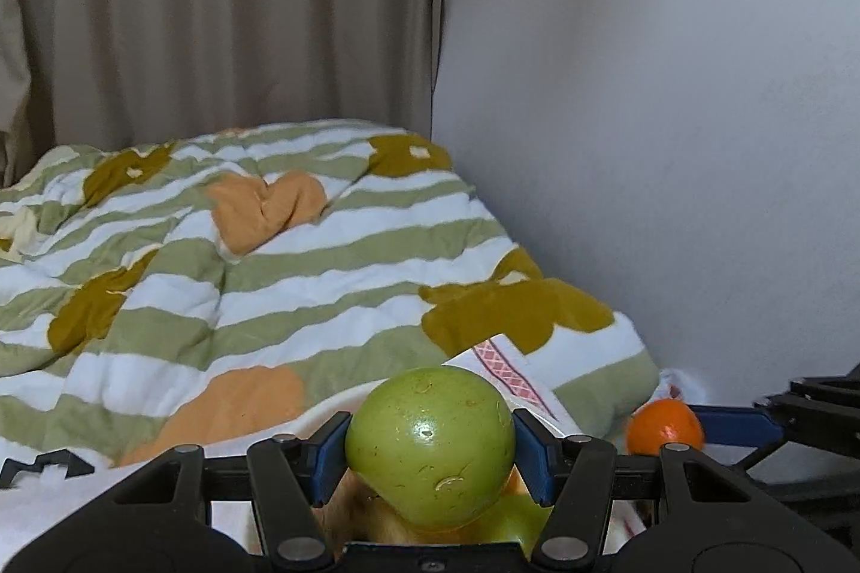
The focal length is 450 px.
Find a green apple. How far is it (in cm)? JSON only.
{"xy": [432, 440], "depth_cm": 12.0}
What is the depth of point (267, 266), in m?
0.666
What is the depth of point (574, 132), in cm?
76.3
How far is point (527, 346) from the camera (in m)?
0.474
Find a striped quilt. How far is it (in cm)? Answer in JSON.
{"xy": [156, 297], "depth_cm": 50.9}
